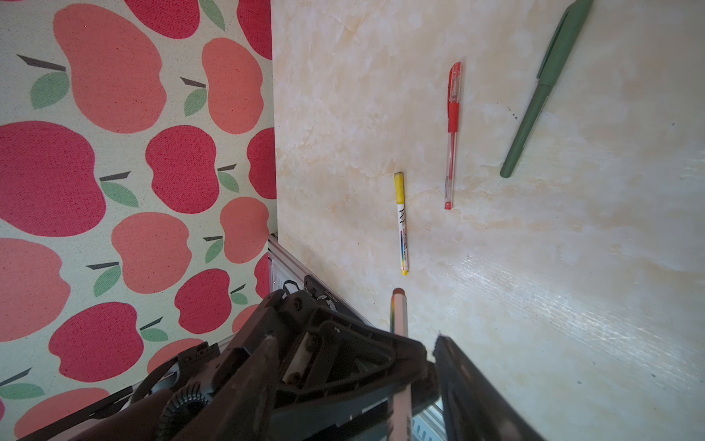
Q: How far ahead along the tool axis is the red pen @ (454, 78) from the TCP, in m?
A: 0.242m more.
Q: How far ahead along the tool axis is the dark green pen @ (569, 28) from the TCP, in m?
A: 0.177m more.
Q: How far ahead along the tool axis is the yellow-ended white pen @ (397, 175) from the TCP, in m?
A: 0.266m more.
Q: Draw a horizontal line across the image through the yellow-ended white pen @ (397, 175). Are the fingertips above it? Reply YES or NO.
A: NO.
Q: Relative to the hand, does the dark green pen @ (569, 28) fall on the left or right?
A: Right, no doubt.
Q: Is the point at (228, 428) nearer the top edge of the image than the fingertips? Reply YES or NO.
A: NO.
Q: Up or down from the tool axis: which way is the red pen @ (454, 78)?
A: It's up.
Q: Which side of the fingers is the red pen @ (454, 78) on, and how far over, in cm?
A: Around 10.7cm right.
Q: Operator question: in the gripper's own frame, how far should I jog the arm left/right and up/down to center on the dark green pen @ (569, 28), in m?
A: The gripper should go 0.171m right and 0.123m up.
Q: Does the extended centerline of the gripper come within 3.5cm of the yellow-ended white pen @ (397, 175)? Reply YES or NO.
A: NO
